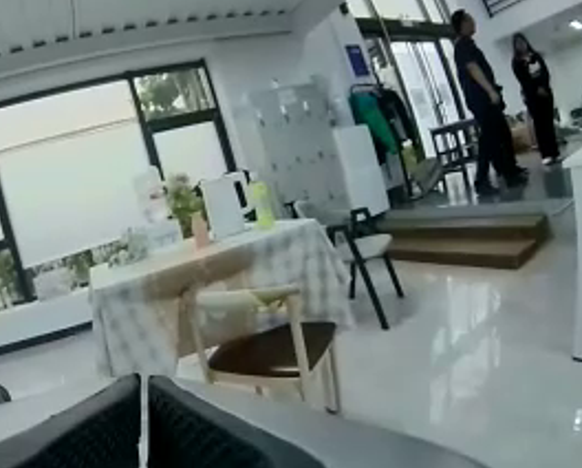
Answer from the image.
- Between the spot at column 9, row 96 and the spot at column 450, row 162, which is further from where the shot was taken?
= spot at column 450, row 162
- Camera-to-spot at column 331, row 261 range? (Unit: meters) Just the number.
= 1.25
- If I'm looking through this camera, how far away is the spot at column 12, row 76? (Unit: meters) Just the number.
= 2.26
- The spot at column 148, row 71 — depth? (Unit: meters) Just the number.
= 3.28
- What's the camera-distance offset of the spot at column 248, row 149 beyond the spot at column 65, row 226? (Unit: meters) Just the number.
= 0.67
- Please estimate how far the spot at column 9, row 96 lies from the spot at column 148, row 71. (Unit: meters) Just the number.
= 1.59
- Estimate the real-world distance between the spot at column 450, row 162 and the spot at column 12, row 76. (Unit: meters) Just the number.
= 5.40
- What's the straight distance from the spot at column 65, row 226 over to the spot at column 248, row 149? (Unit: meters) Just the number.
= 2.09
